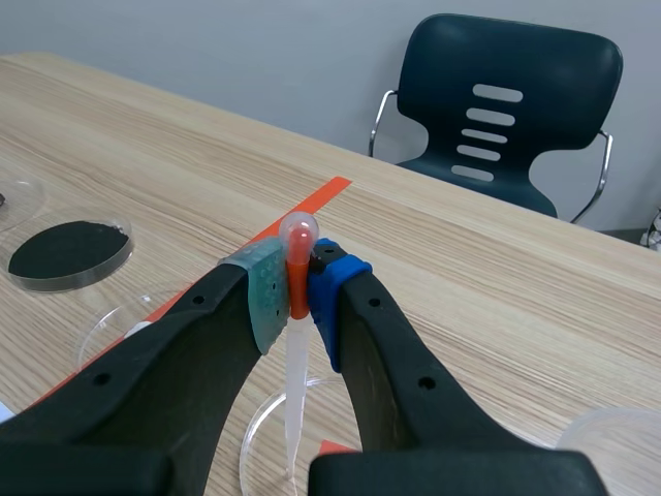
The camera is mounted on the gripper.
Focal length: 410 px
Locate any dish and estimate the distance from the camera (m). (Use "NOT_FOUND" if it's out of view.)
(253, 450), 0.20 metres
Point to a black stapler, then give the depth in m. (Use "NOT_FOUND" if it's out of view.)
NOT_FOUND
